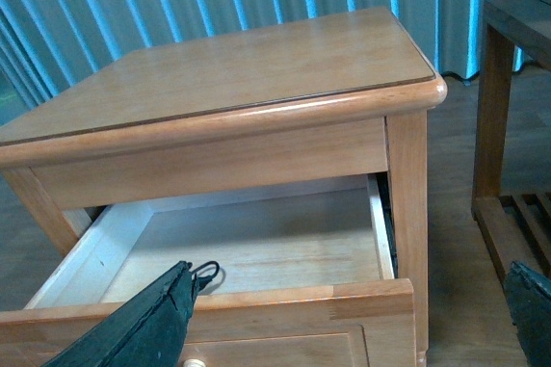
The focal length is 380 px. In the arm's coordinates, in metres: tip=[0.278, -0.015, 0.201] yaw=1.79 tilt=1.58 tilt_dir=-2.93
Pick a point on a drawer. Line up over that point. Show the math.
Drawer: at (302, 319)
Where the gripper would land: below the image
Error right in the image ≈ -0.042 m
Error up in the image ≈ 0.122 m
Image right, in the arm's axes = (cos(yaw), sin(yaw)) = (cos(1.79), sin(1.79)) = (-0.217, 0.976)
Image up, in the arm's axes = (-sin(yaw), cos(yaw)) = (-0.976, -0.217)
Move = error right × image right + error up × image up = -0.042 × (-0.217, 0.976) + 0.122 × (-0.976, -0.217) = (-0.110, -0.067) m
New position = tip + move = (0.278, -0.015) + (-0.110, -0.067) = (0.168, -0.082) m
Length of the move = √((-0.110)² + (-0.067)²) = 0.129 m
Lined up already (within 0.02 m)? 0.129 ≥ 0.02, so no
